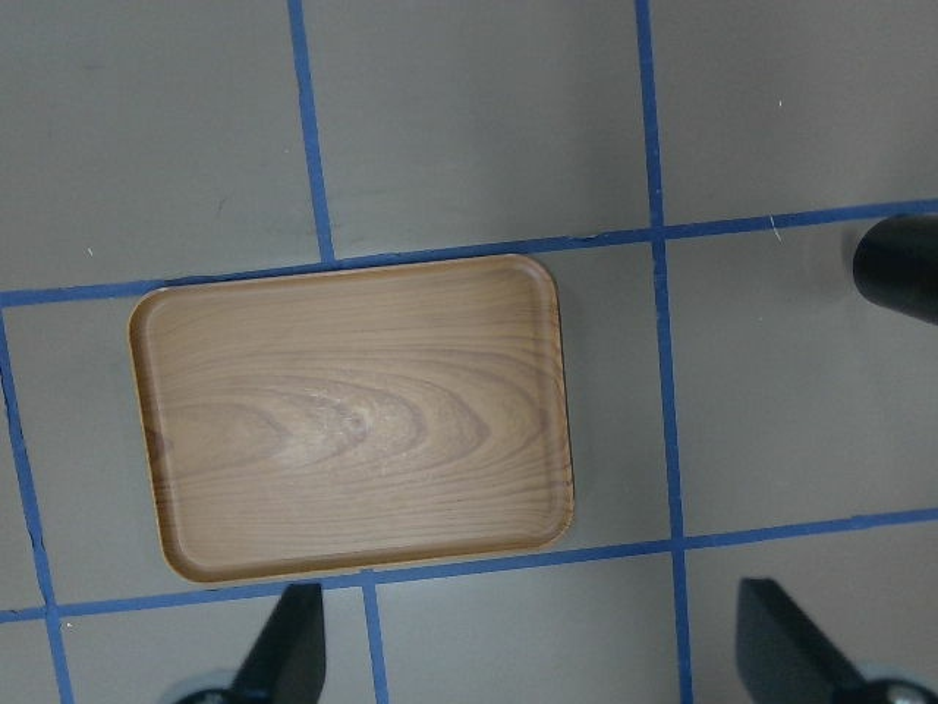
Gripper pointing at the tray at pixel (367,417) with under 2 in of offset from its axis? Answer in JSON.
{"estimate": false}

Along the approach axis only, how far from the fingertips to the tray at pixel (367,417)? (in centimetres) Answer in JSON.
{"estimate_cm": 35.0}

